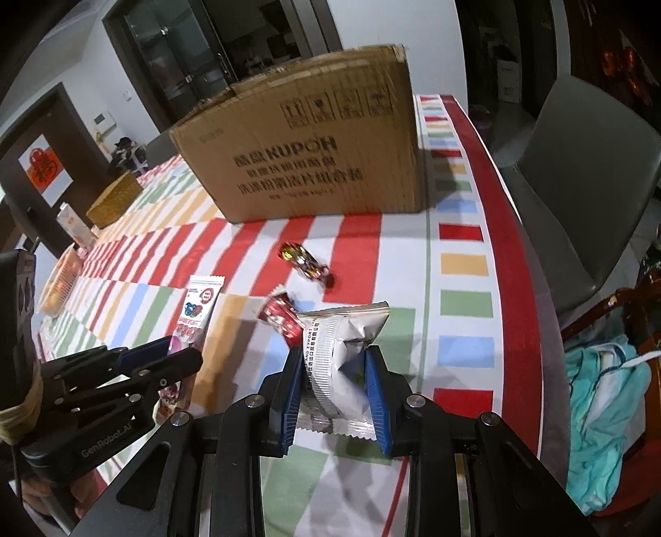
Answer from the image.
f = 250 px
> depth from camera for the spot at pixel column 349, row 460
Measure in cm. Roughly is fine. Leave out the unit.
13
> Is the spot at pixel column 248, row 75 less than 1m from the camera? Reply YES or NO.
NO
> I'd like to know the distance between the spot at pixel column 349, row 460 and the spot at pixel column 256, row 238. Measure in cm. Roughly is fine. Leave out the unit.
24
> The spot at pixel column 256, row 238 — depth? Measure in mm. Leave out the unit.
274
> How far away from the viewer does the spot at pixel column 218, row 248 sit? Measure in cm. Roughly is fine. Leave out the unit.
29
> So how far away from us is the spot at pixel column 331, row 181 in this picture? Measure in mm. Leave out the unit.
217
